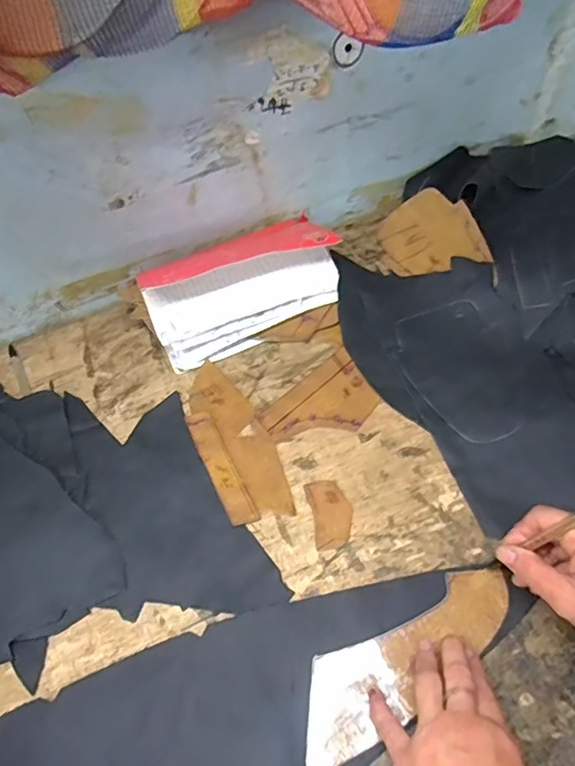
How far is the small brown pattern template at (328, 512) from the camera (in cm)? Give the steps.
Opposite edges: (321, 480), (335, 549)
Physical span ~ 6.0 cm
Span in the image = sqrt((335 - 321)**2 + (549 - 480)**2) = 70 px
Focal length ~ 530 px
Distance from the camera = focal length * physical span / span in the image = 530 * 6.0 / 70 = 45.4 cm
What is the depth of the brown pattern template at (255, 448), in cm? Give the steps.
Opposite edges: (206, 363), (281, 515)
Physical span ~ 15.6 cm
Span in the image = sqrt((281 - 206)**2 + (515 - 363)**2) = 169 px
Distance from the camera = focal length * physical span / span in the image = 530 * 15.6 / 169 = 48.9 cm
